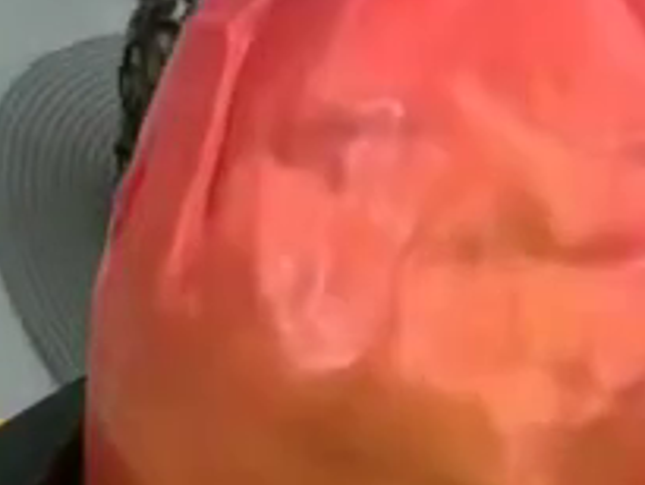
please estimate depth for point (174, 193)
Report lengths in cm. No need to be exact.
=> 8 cm
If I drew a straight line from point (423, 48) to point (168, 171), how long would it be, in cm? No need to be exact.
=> 2 cm
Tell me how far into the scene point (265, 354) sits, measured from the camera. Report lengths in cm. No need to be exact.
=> 7 cm
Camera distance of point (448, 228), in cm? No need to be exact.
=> 7 cm
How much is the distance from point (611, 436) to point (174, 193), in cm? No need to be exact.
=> 4 cm
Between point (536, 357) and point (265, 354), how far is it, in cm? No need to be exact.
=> 2 cm
